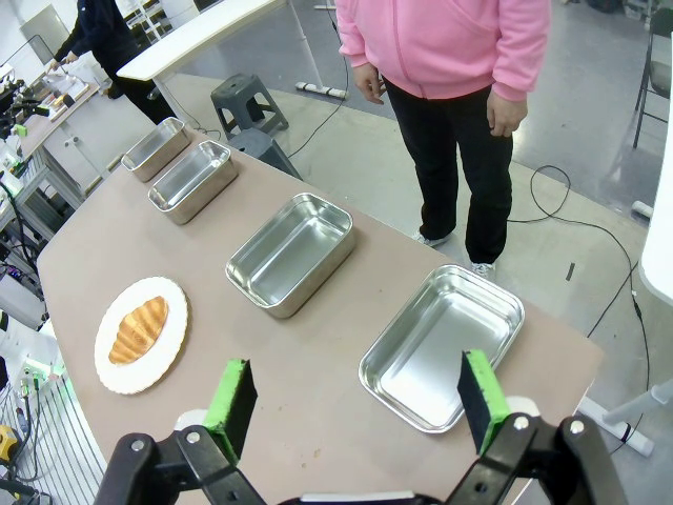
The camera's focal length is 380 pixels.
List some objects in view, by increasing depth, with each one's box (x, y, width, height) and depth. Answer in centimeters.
1. white table: [579, 107, 94, 349]; 41.7 cm
2. rectangular metal tray: [360, 265, 165, 168]; 45.1 cm
3. white plate: [95, 277, 93, 118]; 53.5 cm
4. croissant: [108, 296, 60, 68]; 56.0 cm
5. rectangular metal tray: [226, 194, 129, 124]; 60.5 cm
6. rectangular metal tray: [148, 141, 90, 83]; 79.3 cm
7. rectangular metal tray: [121, 118, 69, 64]; 94.5 cm
8. white table: [118, 0, 227, 124]; 154.4 cm
9. gray plastic stool: [229, 128, 74, 52]; 162.9 cm
10. gray plastic stool: [211, 74, 78, 65]; 212.6 cm

